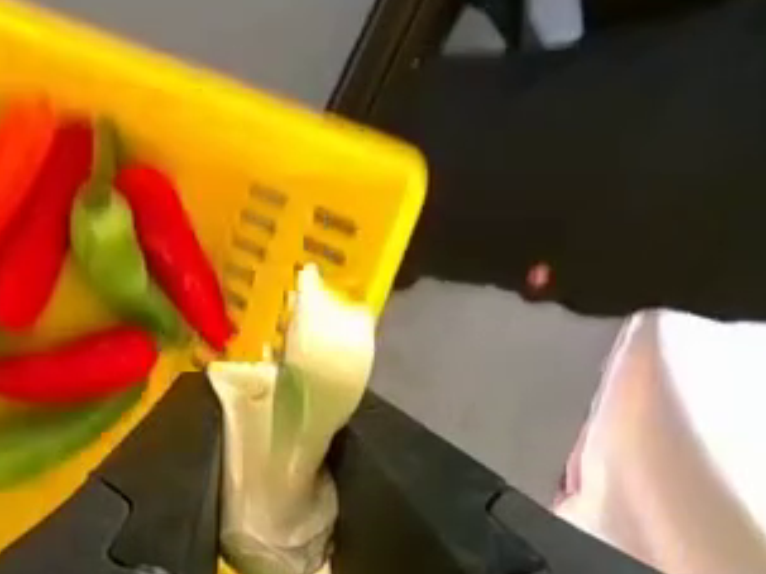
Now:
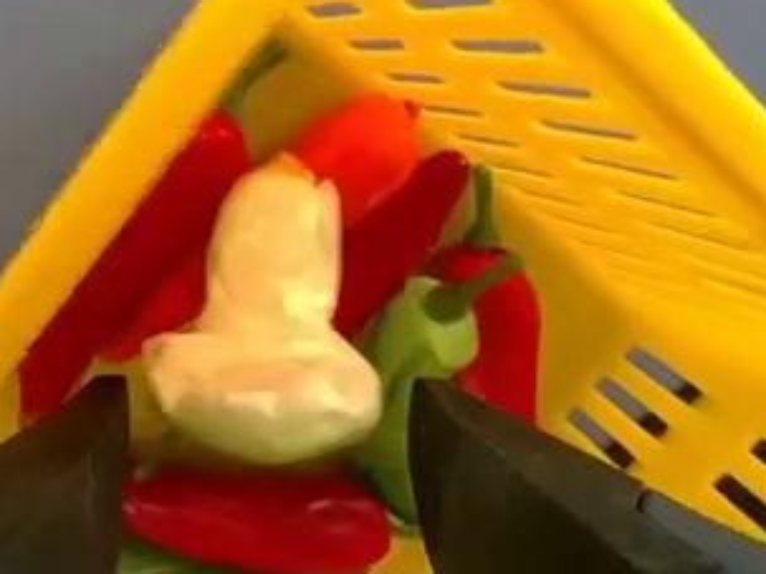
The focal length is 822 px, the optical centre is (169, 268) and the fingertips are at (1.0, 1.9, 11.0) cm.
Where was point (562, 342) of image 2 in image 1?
[205, 198]
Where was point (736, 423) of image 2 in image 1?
[304, 203]
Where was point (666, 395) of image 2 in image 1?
[272, 206]
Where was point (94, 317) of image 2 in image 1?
out of view
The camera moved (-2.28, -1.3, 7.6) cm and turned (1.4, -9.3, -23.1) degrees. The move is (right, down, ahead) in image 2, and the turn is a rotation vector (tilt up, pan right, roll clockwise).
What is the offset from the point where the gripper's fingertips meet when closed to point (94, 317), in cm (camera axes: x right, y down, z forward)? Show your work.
Same point in image 1: out of view, so can't triangulate
Estimated depth ≈ 11.6 cm
Right of the camera = (x - centre x) * depth / focal length = (94 - 169) * 11.6 / 822 = -1.1 cm
Down from the camera = (y - centre y) * depth / focal length = (317 - 268) * 11.6 / 822 = 0.7 cm
Offset = (right, down, depth) - fingertips = (-1.1, 0.7, 11.6) - (1.0, 1.9, 11.0) = (-2.1, -1.2, 0.6) cm
Would closing now pinch that exact spot? maybe
